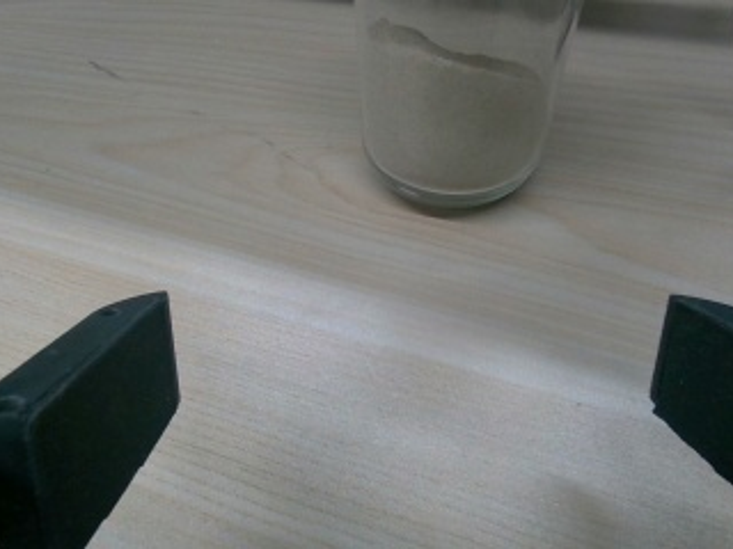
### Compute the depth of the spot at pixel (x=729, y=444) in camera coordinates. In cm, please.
7.9 cm

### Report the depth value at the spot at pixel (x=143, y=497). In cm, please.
13.1 cm

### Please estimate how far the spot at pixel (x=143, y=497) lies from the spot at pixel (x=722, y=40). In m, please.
0.335 m

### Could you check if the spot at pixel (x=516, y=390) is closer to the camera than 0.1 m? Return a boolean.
False

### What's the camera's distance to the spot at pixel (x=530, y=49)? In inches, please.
5.8 in

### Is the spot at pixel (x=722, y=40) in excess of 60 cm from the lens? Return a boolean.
False

